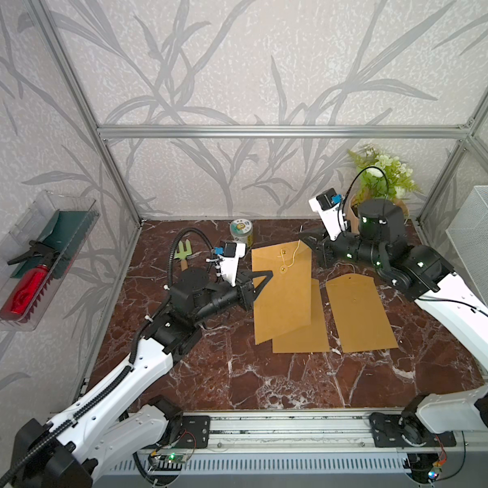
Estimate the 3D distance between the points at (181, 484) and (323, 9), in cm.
118.4
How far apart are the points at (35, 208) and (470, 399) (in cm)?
100.9
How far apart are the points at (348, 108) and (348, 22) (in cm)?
22.3
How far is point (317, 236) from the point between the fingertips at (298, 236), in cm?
7.6
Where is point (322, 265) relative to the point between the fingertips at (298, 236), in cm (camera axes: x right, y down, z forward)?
3.8, 6.0, -7.9
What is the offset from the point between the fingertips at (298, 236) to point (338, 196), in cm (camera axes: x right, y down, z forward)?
5.9, -6.8, -12.4
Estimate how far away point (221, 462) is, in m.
0.71
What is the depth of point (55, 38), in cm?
75.3
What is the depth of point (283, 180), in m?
1.13
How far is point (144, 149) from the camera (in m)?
1.02
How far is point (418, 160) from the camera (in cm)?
107.0
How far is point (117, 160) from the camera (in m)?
1.05
